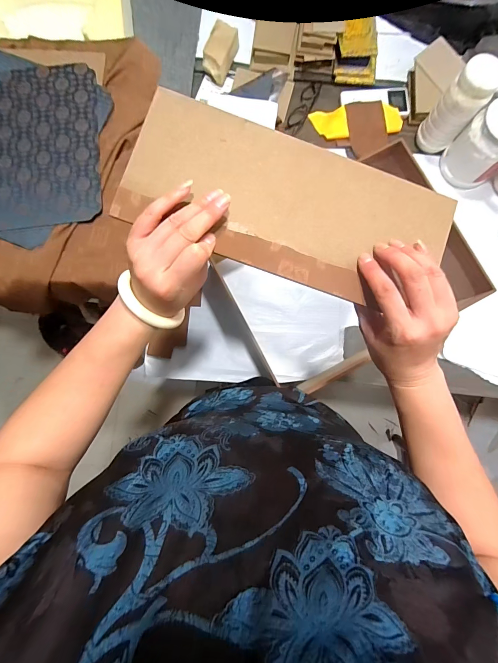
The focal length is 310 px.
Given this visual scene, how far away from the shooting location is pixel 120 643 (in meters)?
0.132

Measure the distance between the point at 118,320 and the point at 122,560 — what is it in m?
0.213

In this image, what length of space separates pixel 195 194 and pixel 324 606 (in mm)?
307

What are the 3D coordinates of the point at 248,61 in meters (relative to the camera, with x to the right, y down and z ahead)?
(-0.002, -0.652, 0.757)

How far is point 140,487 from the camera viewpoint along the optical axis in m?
0.207

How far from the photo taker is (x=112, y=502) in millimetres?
199

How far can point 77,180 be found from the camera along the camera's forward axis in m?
0.534

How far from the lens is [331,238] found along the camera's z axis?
303 mm

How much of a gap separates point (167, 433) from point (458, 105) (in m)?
0.783

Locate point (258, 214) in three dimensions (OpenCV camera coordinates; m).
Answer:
(0.009, -0.112, 0.300)

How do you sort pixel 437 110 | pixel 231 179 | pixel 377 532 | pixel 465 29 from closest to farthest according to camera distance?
pixel 377 532
pixel 231 179
pixel 437 110
pixel 465 29

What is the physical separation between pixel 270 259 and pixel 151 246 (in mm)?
107

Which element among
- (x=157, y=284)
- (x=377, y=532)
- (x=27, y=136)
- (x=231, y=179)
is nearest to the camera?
(x=377, y=532)

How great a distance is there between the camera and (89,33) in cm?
68.1

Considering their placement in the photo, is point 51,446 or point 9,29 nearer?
point 51,446

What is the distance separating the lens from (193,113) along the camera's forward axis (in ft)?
0.972

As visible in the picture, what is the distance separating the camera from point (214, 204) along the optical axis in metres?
0.273

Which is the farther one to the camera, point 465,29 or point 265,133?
point 465,29

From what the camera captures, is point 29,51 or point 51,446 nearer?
point 51,446

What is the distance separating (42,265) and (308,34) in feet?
2.469

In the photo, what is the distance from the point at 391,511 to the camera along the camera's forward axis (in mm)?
206

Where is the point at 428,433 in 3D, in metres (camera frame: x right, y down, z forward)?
(0.186, 0.106, 0.326)

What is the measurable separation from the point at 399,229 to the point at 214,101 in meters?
0.660
